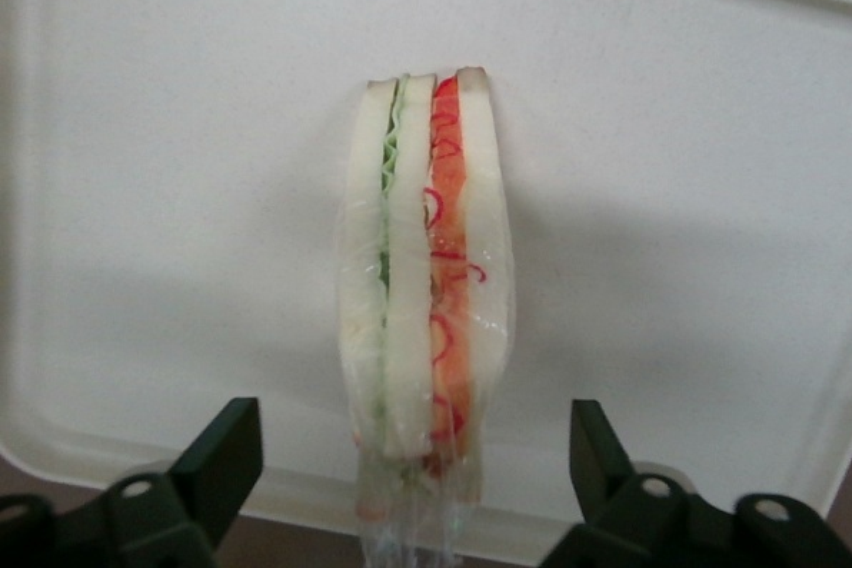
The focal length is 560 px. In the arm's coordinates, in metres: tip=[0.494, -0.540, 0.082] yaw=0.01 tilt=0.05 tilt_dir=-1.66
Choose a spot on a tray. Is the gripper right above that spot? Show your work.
Tray: pixel (172, 168)
Spot straight below the gripper: (420, 409)
Offset right in the picture ≈ -0.104 m
Offset up in the picture ≈ 0.065 m
Picture right, in the arm's axes = (cos(yaw), sin(yaw)) = (cos(0.01), sin(0.01)) = (1.000, 0.010)
Picture up, in the arm's axes = (-sin(yaw), cos(yaw)) = (-0.010, 1.000)
Move = offset right * picture right + offset up * picture up = -0.104 * (1.000, 0.010) + 0.065 * (-0.010, 1.000) = (-0.105, 0.064) m
Target = tip + move = (0.494, -0.540) + (-0.105, 0.064) = (0.389, -0.476) m
Length of the move = sqrt((-0.105)^2 + 0.064^2) = 0.123 m
Lined up (within 0.02 m)? 0.123 >= 0.02, so no
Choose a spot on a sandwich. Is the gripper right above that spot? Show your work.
Sandwich: pixel (422, 309)
Spot straight below the gripper: (420, 409)
Offset right in the picture ≈ 0.001 m
Offset up in the picture ≈ 0.031 m
Picture right, in the arm's axes = (cos(yaw), sin(yaw)) = (cos(0.01), sin(0.01)) = (1.000, 0.010)
Picture up, in the arm's axes = (-sin(yaw), cos(yaw)) = (-0.010, 1.000)
Move = offset right * picture right + offset up * picture up = 0.001 * (1.000, 0.010) + 0.031 * (-0.010, 1.000) = (0.001, 0.031) m
Target = tip + move = (0.494, -0.540) + (0.001, 0.031) = (0.495, -0.509) m
Length of the move = sqrt(0.001^2 + 0.031^2) = 0.031 m
Lined up (within 0.02 m)? 0.031 >= 0.02, so no
